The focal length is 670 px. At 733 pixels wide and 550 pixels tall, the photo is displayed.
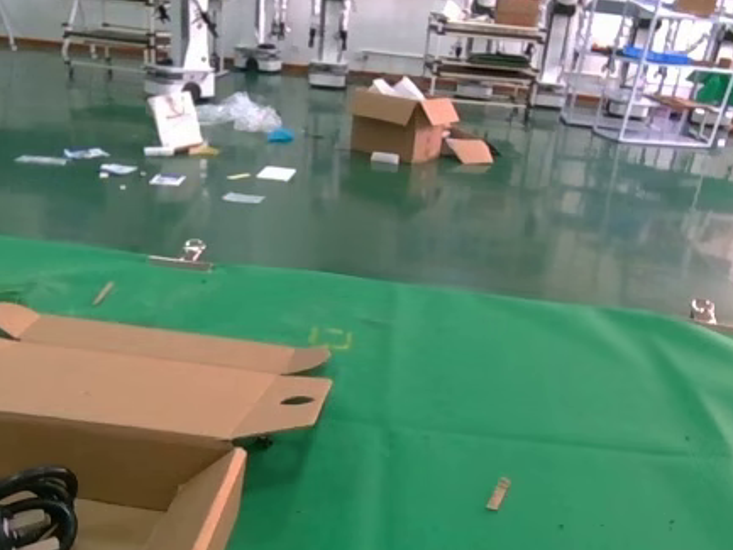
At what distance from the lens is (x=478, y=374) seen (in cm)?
58.7

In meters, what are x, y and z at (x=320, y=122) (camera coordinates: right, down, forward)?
(-0.341, -1.129, 4.981)

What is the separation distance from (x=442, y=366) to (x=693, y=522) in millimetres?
235

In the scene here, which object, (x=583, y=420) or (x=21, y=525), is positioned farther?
(x=583, y=420)

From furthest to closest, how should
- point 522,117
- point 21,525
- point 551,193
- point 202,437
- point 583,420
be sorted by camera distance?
point 522,117 > point 551,193 > point 583,420 > point 202,437 > point 21,525

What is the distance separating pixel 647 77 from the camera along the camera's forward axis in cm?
551.5

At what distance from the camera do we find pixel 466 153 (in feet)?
14.358

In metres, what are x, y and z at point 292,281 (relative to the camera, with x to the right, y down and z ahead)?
(-0.082, 0.008, 0.730)

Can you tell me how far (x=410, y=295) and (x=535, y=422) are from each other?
0.234 metres

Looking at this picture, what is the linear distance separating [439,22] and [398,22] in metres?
0.394

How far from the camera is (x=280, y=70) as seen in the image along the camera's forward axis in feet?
20.053

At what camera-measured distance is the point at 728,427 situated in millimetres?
541

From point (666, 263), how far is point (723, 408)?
2842mm

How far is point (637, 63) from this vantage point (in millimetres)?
5359

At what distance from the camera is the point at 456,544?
1.309 feet

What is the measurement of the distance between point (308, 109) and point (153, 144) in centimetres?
164.3

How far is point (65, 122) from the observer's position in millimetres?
4292

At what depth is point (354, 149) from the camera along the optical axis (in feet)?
14.365

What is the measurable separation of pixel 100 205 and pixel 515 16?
12.941 ft

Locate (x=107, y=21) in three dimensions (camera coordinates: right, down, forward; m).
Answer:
(-2.281, -2.233, 5.883)

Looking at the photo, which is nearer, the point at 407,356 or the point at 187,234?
the point at 407,356

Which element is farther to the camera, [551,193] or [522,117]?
[522,117]

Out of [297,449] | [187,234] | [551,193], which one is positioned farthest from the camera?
[551,193]
